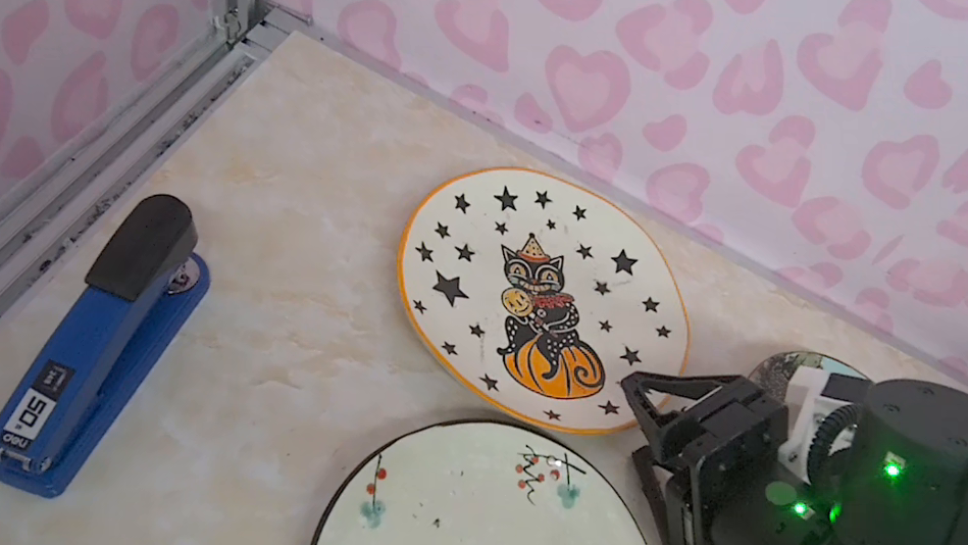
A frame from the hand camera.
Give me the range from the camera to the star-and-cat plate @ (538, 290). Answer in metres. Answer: 0.507 meters
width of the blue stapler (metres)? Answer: 0.050 meters
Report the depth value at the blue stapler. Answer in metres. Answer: 0.350 meters
